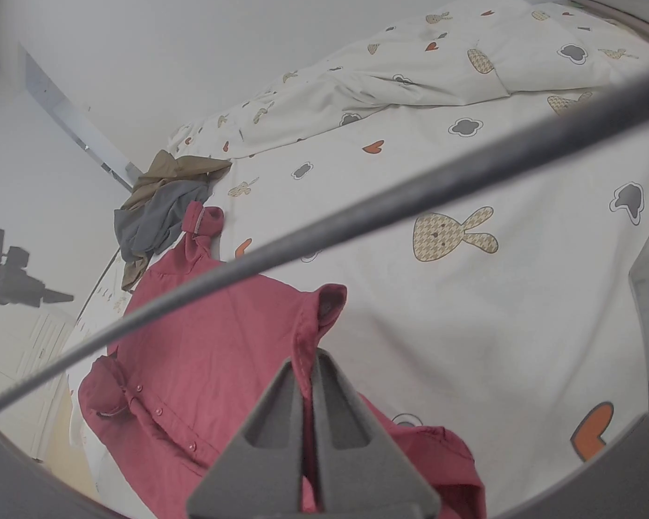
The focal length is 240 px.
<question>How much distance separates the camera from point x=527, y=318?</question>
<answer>I'd say 142 millimeters.</answer>
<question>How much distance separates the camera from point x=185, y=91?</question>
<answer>I'd say 982 millimeters.</answer>
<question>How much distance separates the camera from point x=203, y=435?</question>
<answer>I'd say 212 millimeters.</answer>
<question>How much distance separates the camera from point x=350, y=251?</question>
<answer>I'd say 265 millimeters.</answer>
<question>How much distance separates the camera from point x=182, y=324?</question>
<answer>I'd say 328 millimeters.</answer>
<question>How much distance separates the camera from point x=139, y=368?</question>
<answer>I'd say 333 millimeters.</answer>
